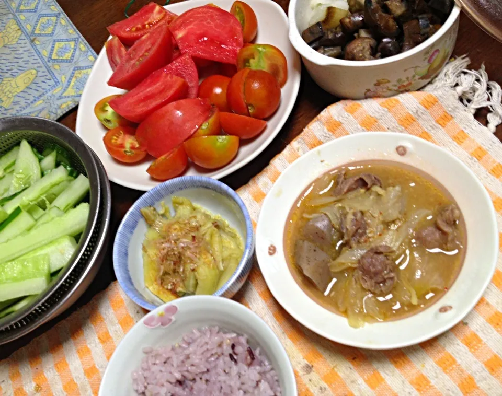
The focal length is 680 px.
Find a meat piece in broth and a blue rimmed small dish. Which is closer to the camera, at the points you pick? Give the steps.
Meat piece in broth: at (313, 263), depth ≈ 51.3 cm
Blue rimmed small dish: at (197, 196), depth ≈ 58.0 cm
Compare the depths: 51.3 < 58.0
Closer to the camera: meat piece in broth
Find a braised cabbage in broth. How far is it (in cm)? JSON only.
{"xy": [375, 242], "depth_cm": 51.1}
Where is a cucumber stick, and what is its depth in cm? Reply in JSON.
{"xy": [36, 189], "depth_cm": 58.5}
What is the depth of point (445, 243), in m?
0.501
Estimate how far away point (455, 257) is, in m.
0.498
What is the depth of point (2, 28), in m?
0.706
